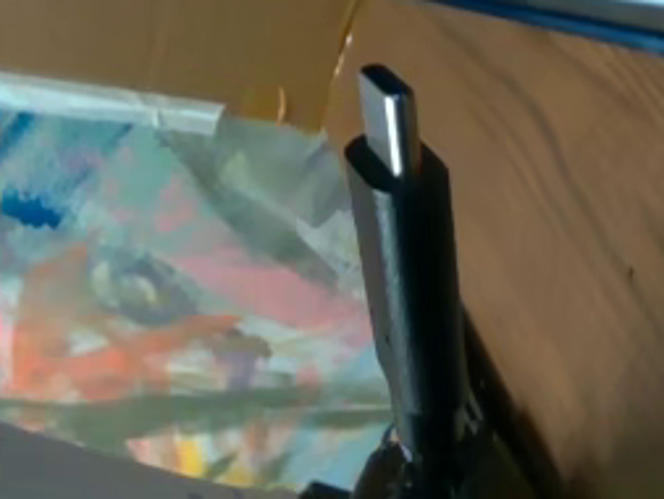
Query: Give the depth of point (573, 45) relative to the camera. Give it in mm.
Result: 495
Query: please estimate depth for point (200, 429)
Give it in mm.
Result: 1199
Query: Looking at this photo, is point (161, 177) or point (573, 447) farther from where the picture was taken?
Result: point (161, 177)
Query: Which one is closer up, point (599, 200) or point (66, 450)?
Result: point (66, 450)
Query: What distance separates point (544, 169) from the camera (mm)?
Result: 516
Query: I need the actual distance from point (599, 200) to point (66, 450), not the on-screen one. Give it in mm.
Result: 298
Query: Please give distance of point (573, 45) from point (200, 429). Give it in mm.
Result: 855
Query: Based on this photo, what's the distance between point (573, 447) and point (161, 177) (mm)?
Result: 587
